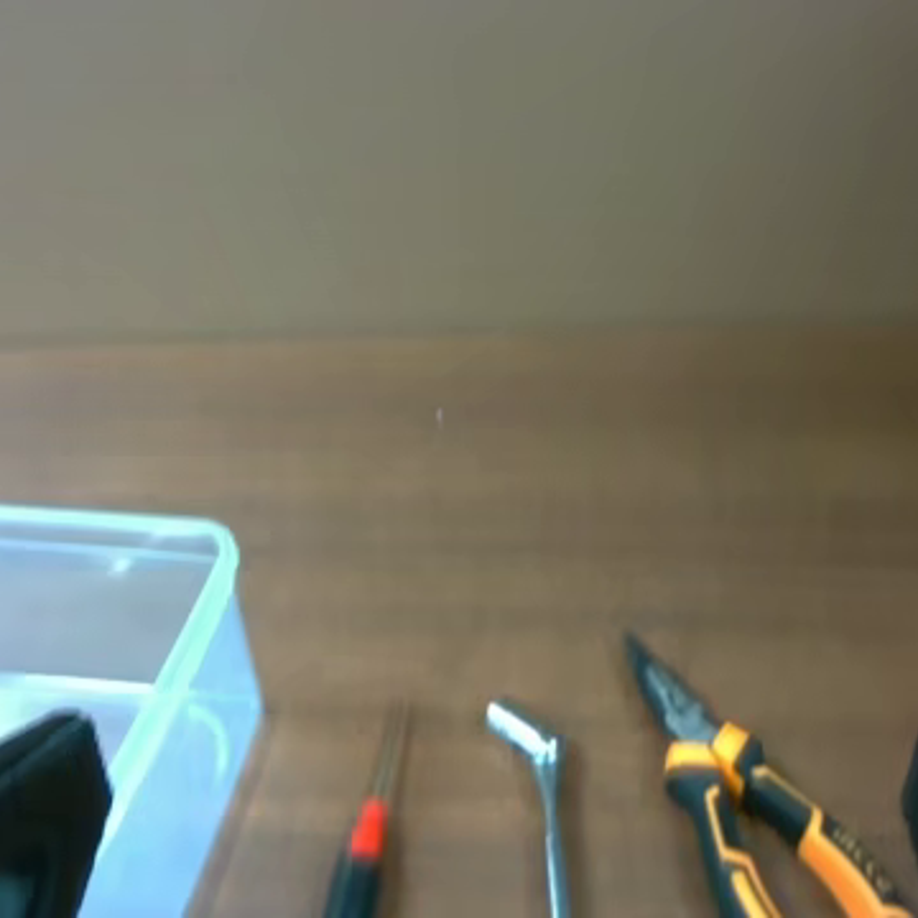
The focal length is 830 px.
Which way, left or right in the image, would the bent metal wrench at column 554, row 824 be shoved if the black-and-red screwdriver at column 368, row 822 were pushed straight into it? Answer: right
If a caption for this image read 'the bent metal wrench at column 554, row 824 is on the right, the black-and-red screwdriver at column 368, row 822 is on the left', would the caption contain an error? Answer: no
